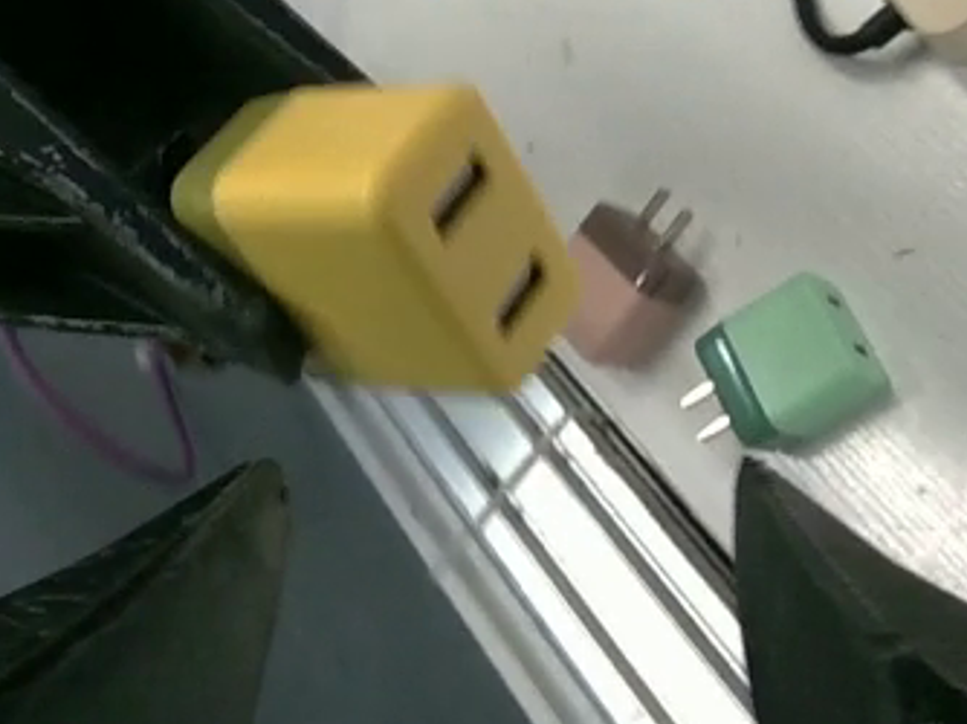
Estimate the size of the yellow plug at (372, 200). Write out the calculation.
Actual span: about 5.4 cm
Endpoints: (270, 98), (537, 364)
Apparent span = sqrt((537 - 270)^2 + (364 - 98)^2) = 377 px
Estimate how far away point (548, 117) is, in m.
0.451
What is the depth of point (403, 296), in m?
0.146
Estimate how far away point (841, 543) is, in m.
0.110
